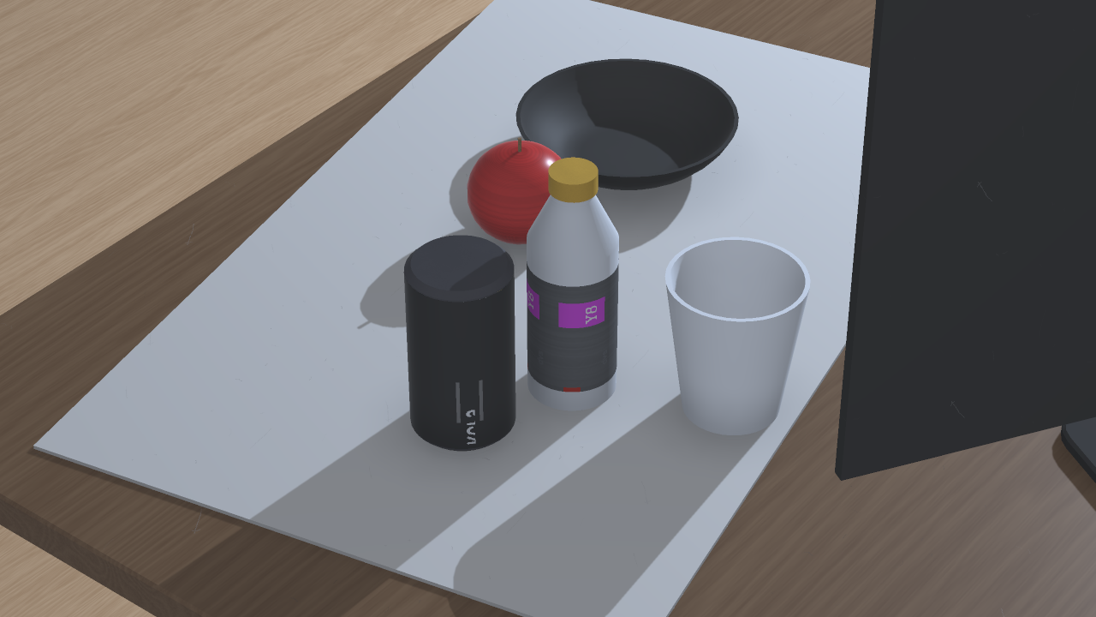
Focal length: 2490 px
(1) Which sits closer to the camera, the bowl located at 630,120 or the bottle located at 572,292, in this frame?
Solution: The bottle.
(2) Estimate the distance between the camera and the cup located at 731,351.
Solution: 1.50 metres.
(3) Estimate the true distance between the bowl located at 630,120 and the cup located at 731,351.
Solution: 0.38 metres.
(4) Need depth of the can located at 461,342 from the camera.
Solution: 1.48 metres.
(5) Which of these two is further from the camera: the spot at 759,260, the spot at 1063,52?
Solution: The spot at 759,260.
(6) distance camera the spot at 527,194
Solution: 1.67 metres.
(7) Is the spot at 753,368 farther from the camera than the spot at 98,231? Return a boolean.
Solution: False
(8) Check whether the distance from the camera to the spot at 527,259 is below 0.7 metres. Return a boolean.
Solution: False
